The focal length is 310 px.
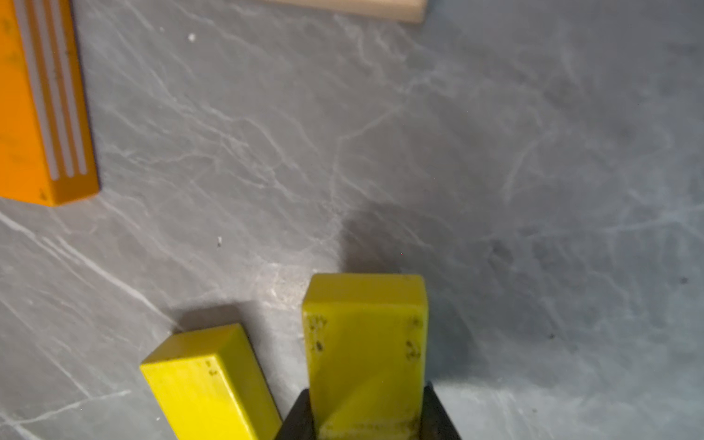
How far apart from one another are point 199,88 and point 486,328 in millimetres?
103

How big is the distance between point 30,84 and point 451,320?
0.123 meters

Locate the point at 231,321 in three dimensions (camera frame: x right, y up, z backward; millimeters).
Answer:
(-41, -32, -109)

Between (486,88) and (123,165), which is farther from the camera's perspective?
(123,165)

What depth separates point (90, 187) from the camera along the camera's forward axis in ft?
0.322

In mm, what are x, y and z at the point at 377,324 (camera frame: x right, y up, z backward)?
(6, -22, -71)

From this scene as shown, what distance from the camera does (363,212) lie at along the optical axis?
0.088 m

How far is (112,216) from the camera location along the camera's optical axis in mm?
105

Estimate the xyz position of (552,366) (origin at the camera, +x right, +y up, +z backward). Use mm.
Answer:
(61, -42, -91)

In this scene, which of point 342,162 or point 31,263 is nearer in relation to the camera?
point 342,162

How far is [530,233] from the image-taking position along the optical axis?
3.22 inches

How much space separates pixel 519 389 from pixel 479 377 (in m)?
0.013

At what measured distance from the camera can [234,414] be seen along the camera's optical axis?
10.0 centimetres

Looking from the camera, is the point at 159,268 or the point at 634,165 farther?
the point at 159,268

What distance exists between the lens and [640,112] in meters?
0.069

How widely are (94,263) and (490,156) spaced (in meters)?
0.131

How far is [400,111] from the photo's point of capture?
79mm

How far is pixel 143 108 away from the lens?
3.62 inches

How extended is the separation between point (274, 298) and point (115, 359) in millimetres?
74

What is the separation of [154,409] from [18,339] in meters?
0.059

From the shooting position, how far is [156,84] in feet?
0.292
